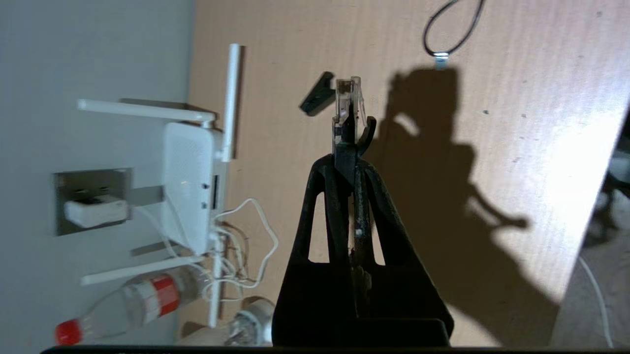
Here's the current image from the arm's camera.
**Question:** Depth-wise, the point at (513, 130) or the point at (411, 99): which comes first?
**Answer:** Measured from the camera, the closer of the point at (513, 130) and the point at (411, 99) is the point at (513, 130).

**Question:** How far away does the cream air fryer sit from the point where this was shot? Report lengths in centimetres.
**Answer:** I can't find the cream air fryer in this picture.

**Question:** Could you check which is nearer to the camera, the router or the point at (41, 49)?
**Answer:** Of the router and the point at (41, 49), the one in front from the camera's view is the point at (41, 49).

